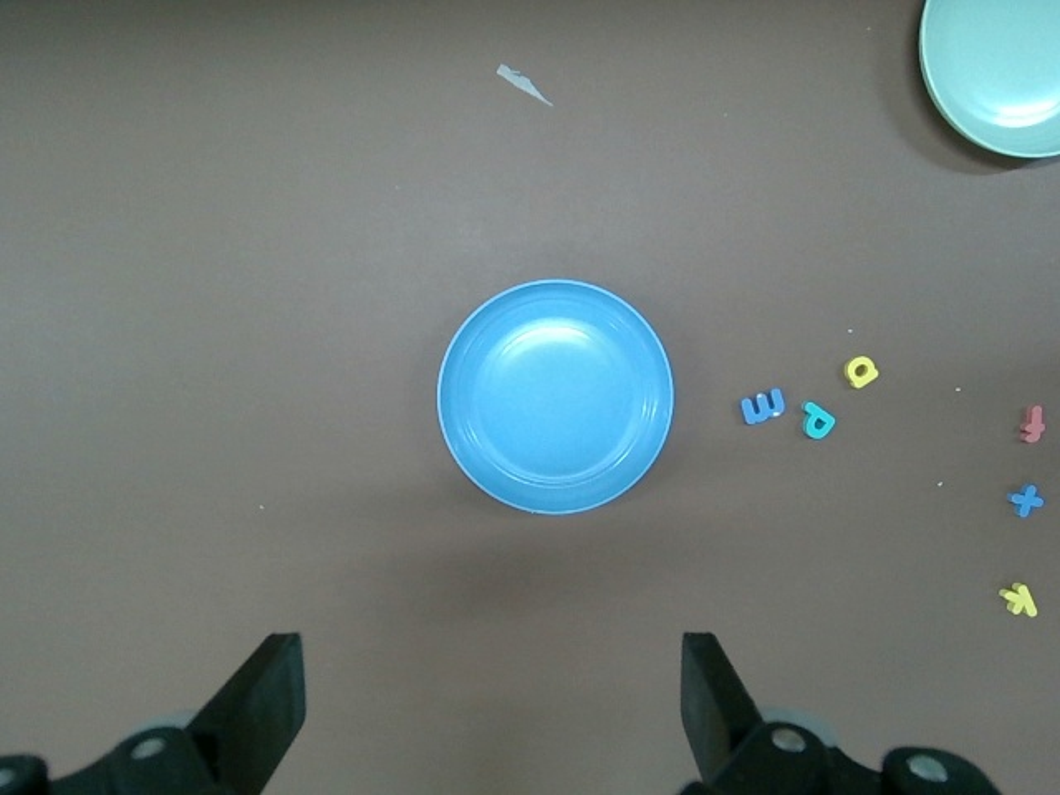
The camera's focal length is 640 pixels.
width of the blue plate at pixel (554,381)	0.197 m
